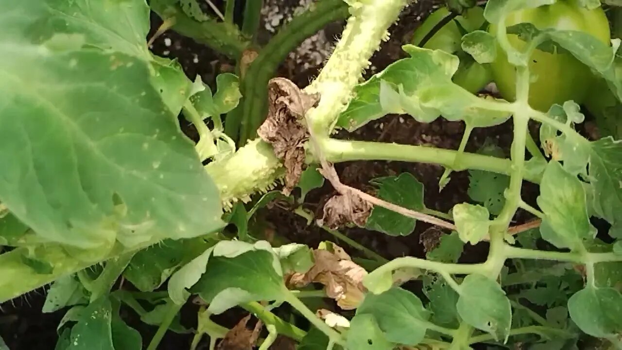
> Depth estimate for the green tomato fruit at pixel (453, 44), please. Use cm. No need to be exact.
Roughly 58 cm
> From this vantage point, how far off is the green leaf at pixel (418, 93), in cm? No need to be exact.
Roughly 46 cm
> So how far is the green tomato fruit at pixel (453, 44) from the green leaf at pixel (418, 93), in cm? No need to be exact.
Roughly 13 cm
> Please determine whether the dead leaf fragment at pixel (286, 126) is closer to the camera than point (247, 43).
Yep
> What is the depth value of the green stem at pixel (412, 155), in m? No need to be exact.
Roughly 0.49 m
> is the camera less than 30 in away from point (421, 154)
Yep
